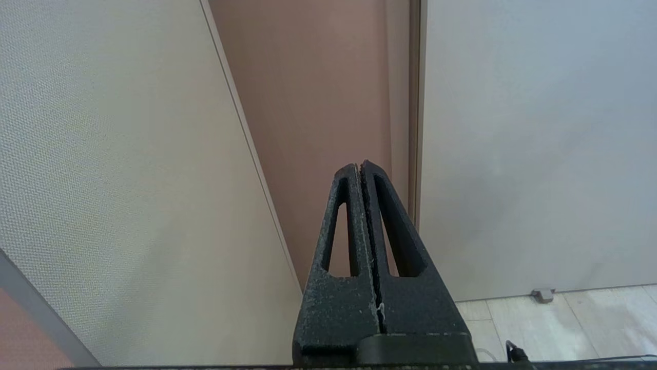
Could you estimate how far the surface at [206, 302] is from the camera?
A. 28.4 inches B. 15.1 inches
B
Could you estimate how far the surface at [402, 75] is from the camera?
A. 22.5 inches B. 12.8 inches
A
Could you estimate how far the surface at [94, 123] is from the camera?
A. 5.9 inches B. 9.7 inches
B
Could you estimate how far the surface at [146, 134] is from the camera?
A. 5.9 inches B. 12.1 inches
B
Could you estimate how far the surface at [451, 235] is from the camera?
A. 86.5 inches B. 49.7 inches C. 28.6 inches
C
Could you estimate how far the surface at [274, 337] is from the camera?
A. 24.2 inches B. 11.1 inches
A
